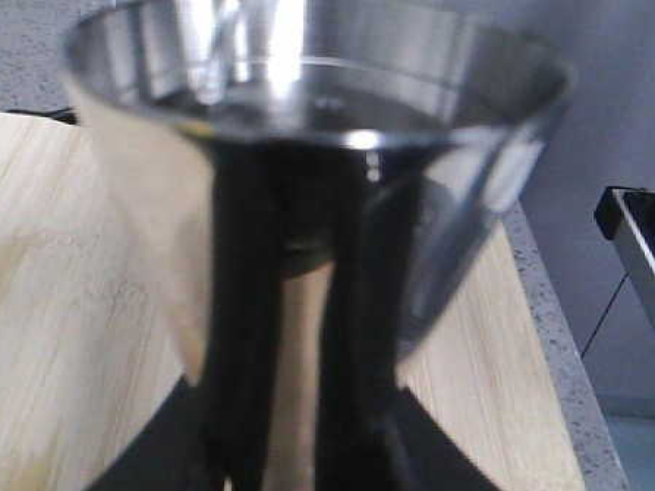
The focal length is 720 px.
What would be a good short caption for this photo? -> Shiny metal cup above a wooden board
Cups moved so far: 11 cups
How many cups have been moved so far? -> 11 cups
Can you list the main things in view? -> Metal cup, dark gripper fingers, wooden board, speckled countertop
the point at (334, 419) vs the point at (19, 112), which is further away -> The point at (19, 112).
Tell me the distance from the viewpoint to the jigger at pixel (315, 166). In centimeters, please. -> 6.0 cm.
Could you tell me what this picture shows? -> A shiny metal cup is seen up close with dark gripper fingers in front of it, over a light wooden board on a speckled counter.
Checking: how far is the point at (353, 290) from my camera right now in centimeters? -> 6.8 cm.
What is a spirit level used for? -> Checking whether a surface is level
